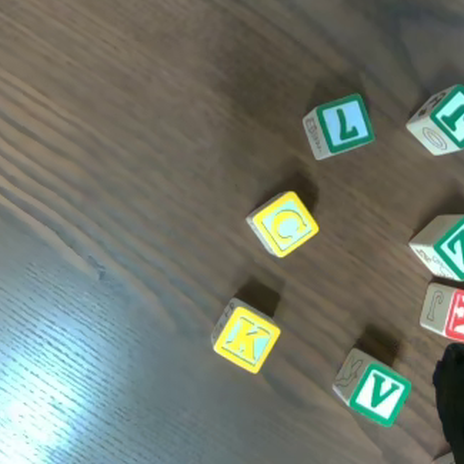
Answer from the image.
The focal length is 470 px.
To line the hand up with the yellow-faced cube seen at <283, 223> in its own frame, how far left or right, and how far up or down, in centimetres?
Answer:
right 4.4, down 5.7
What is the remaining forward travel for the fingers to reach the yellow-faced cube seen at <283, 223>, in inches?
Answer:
6.8
